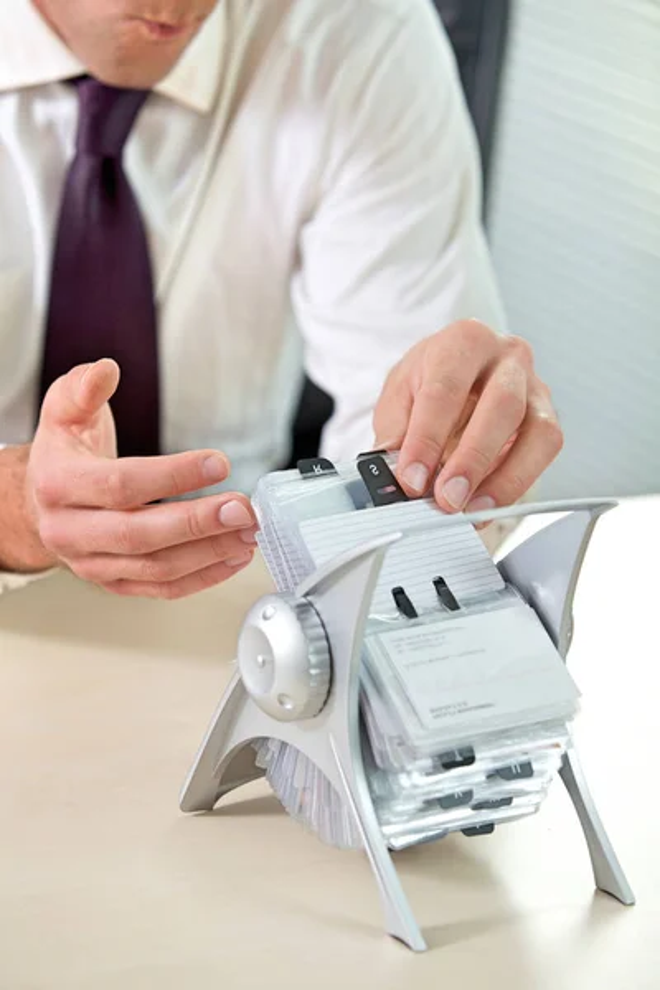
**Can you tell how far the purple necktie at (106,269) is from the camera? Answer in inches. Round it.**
55

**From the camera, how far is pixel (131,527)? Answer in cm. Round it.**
99

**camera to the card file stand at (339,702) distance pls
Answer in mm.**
828

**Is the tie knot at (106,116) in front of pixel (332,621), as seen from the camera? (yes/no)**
no

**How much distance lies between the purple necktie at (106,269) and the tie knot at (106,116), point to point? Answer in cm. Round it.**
11

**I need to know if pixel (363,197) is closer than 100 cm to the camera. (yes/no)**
no

